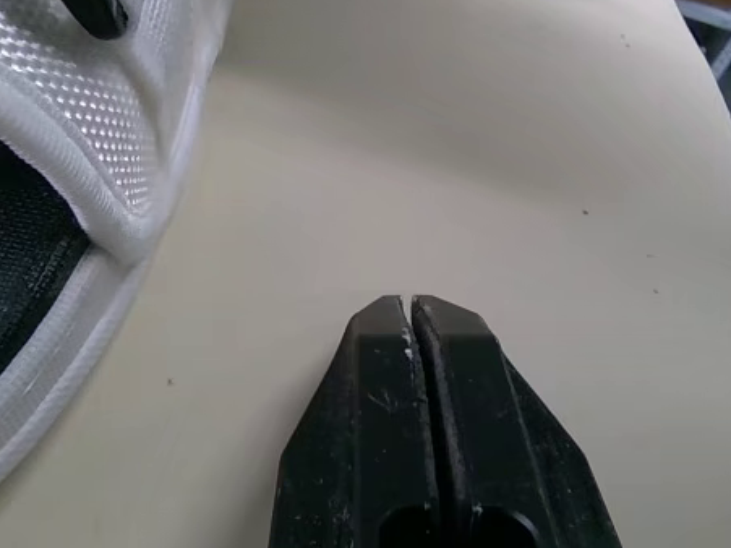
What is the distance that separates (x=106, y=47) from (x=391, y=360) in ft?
0.168

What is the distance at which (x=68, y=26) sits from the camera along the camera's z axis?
7.2cm

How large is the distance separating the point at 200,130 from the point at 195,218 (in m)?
0.025

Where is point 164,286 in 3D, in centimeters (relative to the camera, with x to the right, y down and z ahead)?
(-3.2, 0.2, 10.2)

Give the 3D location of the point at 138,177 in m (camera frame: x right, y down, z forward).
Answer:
(-0.033, -0.014, 0.092)

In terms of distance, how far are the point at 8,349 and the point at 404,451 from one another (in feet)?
0.170

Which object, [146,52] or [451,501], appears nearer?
[451,501]

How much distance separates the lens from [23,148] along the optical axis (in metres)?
0.070

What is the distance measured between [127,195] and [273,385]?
0.113 ft

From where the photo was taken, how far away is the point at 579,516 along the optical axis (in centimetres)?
6.1

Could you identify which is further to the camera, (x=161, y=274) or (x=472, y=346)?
(x=161, y=274)

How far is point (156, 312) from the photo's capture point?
99 mm

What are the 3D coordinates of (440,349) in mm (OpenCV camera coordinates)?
(9, 9, 76)

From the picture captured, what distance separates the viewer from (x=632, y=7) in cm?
21.3

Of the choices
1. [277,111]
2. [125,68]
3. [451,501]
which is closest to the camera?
[451,501]

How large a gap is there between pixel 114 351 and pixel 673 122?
15.1 cm

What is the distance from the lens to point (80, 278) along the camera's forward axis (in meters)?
0.087

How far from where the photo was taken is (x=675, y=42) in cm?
20.2

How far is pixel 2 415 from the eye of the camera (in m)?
0.078

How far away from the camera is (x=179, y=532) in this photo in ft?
0.275

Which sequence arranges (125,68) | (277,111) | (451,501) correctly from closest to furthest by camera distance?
(451,501) < (125,68) < (277,111)

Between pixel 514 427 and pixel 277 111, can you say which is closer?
pixel 514 427

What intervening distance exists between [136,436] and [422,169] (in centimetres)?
7.8
